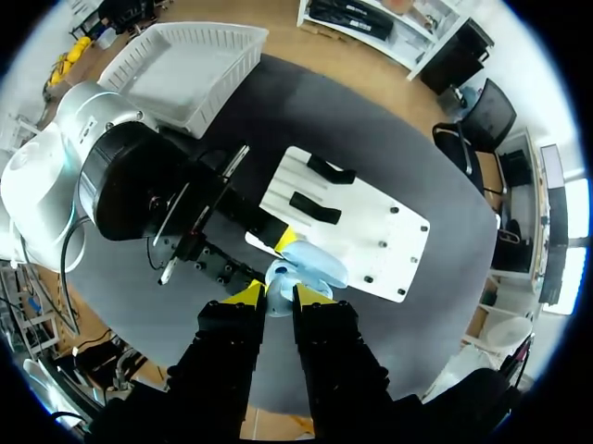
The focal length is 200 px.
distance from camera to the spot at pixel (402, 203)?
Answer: 11.9 inches
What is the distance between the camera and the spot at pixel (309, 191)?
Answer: 11.2 inches
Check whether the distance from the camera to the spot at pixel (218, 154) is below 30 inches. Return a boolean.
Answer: true
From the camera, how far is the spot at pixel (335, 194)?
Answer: 11.3 inches
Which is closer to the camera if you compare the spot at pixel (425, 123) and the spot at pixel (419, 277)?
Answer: the spot at pixel (419, 277)
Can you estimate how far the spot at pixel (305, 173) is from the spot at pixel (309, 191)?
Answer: 1.1 inches
